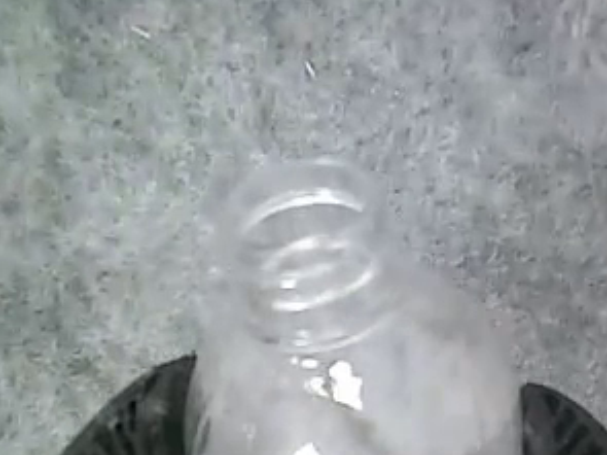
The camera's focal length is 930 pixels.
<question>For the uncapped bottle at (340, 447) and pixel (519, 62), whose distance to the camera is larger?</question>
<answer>pixel (519, 62)</answer>
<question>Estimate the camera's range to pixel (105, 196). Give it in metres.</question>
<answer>0.190</answer>
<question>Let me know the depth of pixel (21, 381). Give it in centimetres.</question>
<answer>19.7</answer>
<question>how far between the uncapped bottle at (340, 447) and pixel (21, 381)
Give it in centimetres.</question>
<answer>9.9</answer>
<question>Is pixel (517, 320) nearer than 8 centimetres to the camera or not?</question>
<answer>no</answer>
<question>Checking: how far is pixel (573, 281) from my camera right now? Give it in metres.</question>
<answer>0.189</answer>
